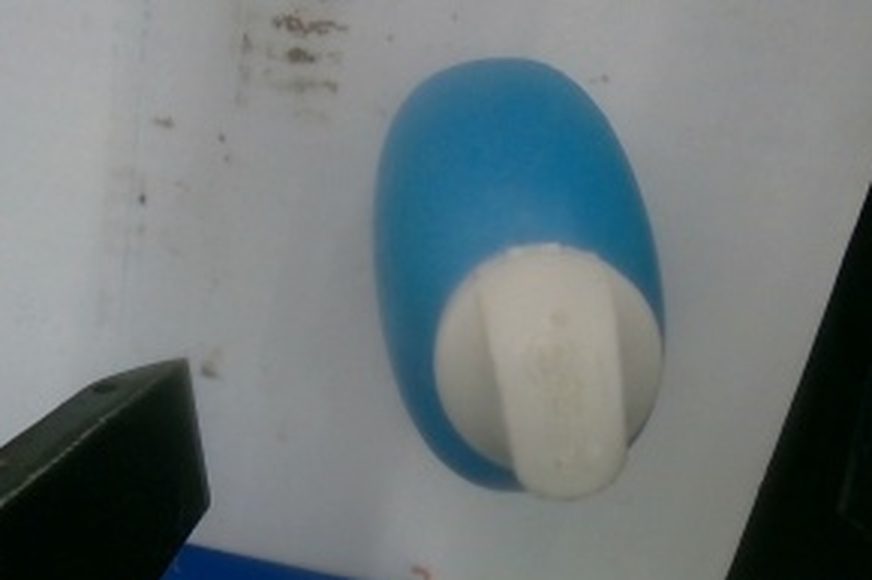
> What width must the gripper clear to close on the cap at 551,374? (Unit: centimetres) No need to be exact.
3 cm
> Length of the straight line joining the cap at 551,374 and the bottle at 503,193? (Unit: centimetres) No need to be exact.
3 cm
